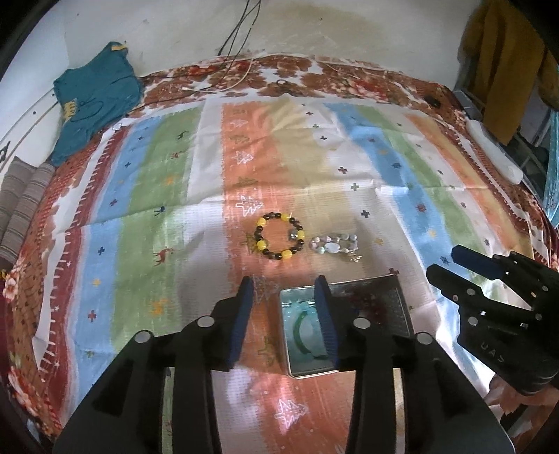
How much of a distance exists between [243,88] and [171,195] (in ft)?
1.606

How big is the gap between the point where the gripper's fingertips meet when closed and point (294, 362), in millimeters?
146

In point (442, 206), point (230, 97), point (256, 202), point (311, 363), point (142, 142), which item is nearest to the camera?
point (311, 363)

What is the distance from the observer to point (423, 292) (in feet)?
0.838

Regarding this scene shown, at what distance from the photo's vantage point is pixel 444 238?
13.07 inches

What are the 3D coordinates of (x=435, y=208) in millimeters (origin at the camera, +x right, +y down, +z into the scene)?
(318, -45, 367)

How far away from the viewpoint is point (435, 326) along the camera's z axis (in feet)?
0.732

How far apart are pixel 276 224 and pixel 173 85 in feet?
2.332

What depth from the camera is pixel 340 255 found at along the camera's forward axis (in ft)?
0.992

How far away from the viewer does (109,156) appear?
0.394 meters

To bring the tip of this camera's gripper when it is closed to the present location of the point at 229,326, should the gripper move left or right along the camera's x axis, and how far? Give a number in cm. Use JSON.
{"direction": "left", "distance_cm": 1.9}

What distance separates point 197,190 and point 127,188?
162mm

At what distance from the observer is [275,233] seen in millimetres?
315

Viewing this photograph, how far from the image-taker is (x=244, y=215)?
32.5 cm

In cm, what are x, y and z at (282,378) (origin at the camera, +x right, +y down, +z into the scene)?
(0.0, 16.8, 20.1)

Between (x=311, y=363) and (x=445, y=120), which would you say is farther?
(x=445, y=120)

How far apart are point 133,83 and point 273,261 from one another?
86.2 centimetres

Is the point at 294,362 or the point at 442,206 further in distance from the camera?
the point at 442,206

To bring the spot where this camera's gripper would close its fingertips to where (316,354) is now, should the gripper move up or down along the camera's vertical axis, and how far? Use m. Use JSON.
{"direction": "down", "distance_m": 0.111}

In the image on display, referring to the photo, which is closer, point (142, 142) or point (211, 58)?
point (142, 142)

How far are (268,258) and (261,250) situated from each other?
16 millimetres

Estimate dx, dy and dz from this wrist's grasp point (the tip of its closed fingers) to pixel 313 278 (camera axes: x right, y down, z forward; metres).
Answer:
(0.040, 0.030, 0.150)

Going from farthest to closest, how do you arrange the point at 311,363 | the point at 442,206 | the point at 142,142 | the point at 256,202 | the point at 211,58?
the point at 211,58
the point at 142,142
the point at 442,206
the point at 256,202
the point at 311,363

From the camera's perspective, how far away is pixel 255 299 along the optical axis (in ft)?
0.835

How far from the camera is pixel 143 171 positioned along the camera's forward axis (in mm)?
363

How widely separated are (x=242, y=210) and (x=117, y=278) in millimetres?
225

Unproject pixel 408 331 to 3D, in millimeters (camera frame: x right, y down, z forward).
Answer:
(136, 110, 186)
